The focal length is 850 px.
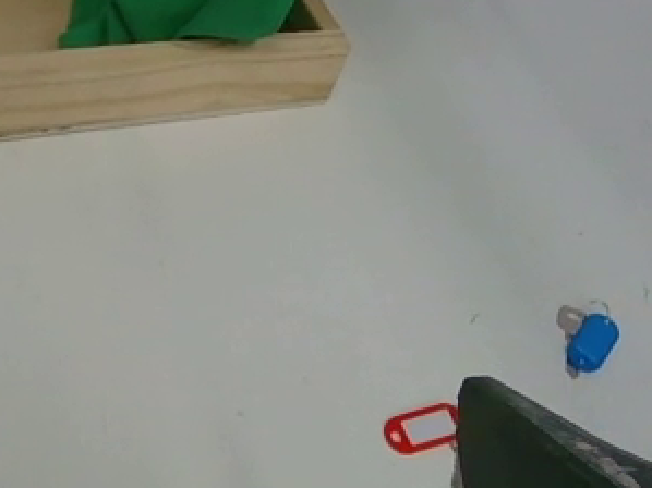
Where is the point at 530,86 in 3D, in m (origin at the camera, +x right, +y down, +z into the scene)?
(0.157, -0.122, 0.693)

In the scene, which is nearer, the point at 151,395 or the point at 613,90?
the point at 151,395

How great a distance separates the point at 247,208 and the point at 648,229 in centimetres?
29.5

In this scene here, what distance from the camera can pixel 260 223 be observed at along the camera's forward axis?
0.512m

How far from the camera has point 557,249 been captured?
23.02 inches

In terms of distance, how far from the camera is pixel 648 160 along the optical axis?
0.681 m

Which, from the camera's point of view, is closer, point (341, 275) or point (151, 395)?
point (151, 395)

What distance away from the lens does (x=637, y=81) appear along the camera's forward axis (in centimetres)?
74.6

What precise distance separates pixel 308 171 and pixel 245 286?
0.108m

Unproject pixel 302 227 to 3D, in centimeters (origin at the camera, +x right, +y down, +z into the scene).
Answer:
(-1.6, -1.0, 52.1)

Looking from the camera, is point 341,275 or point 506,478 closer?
point 506,478

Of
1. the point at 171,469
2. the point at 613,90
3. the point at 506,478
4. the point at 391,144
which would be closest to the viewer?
the point at 506,478

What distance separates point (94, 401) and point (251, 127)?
0.747 ft

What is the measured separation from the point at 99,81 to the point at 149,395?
189 millimetres

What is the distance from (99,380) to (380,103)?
12.04 inches

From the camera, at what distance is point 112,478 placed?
0.385m

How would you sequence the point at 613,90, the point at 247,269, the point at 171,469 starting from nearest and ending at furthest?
1. the point at 171,469
2. the point at 247,269
3. the point at 613,90

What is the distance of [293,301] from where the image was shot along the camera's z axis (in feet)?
1.591

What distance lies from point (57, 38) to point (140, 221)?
15.4 centimetres

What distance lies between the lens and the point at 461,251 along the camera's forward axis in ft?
1.816

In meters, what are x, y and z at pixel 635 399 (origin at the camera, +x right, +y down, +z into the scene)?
(0.182, 0.093, 0.525)

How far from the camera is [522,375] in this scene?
1.666 ft

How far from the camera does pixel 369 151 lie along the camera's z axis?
584 millimetres
